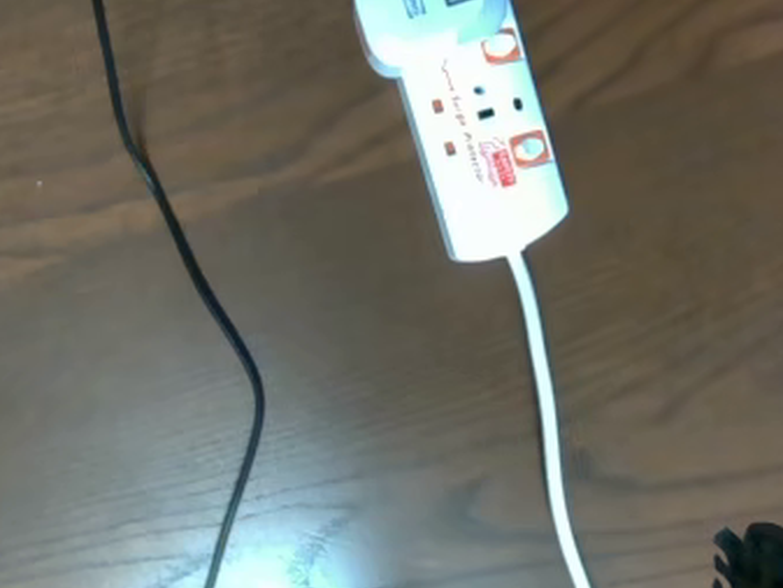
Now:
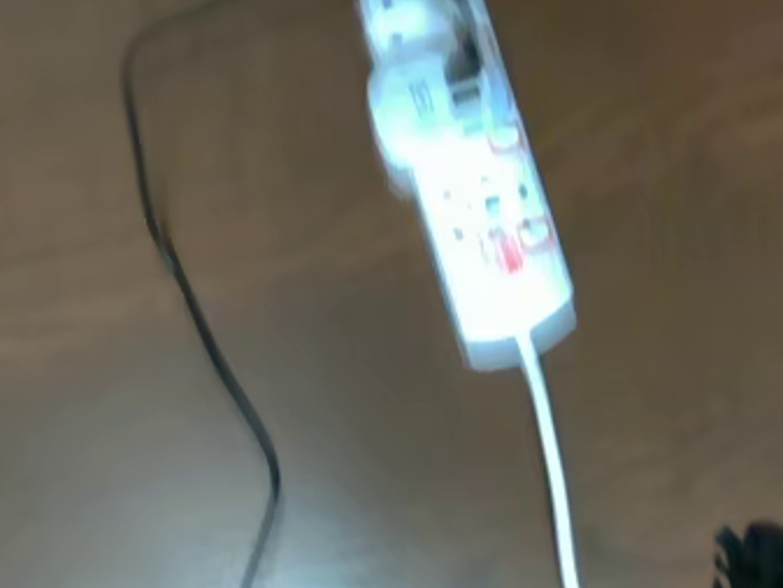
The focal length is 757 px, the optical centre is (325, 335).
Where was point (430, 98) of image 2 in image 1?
[422, 2]
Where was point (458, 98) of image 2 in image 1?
[452, 2]
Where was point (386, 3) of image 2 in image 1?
out of view
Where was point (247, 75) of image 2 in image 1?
out of view
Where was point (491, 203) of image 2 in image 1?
[484, 116]
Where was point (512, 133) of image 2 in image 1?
[508, 41]
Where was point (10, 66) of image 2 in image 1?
out of view
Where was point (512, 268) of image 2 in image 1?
[505, 185]
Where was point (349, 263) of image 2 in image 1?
[335, 179]
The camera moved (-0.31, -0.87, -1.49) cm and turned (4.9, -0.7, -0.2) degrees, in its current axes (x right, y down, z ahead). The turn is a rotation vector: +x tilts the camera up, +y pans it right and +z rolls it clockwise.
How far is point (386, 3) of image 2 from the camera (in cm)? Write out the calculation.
Match in image 1: out of view, so can't triangulate
Depth by eye ~ 40.1 cm
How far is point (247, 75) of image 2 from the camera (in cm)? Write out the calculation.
Match in image 1: out of view, so can't triangulate
Depth by eye ~ 42.9 cm
